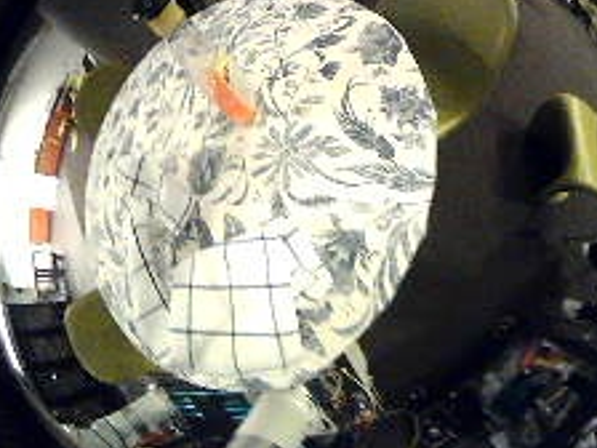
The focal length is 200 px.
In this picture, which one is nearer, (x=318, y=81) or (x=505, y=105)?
(x=318, y=81)

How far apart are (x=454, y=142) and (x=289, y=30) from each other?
1034 mm

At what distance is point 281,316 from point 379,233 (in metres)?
0.15

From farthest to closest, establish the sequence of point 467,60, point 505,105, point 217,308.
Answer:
1. point 505,105
2. point 467,60
3. point 217,308

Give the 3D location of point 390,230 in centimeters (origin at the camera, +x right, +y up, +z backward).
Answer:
(10.8, -0.9, -22.1)

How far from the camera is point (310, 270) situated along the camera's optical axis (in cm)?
24.2

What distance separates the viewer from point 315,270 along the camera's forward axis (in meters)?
0.24

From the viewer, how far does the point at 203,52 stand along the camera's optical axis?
0.552ft

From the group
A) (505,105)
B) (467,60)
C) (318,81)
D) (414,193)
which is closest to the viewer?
(414,193)

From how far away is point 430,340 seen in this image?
85.1 cm

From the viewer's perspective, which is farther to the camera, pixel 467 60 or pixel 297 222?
pixel 467 60

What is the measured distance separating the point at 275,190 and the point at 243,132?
0.11 meters

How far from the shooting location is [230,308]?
235 millimetres

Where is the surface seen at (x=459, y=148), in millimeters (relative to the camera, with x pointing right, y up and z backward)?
(864, 411, -819)

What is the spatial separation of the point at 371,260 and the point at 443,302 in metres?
0.98

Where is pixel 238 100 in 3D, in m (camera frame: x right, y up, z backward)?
(-0.085, 0.160, -0.236)

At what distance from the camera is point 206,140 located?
0.31 m

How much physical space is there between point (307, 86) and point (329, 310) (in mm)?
314

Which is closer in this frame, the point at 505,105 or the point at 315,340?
the point at 315,340

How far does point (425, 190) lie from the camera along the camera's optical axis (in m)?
0.21

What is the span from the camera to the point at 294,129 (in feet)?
0.86

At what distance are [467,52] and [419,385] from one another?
1.56 metres

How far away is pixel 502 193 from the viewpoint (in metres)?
0.74
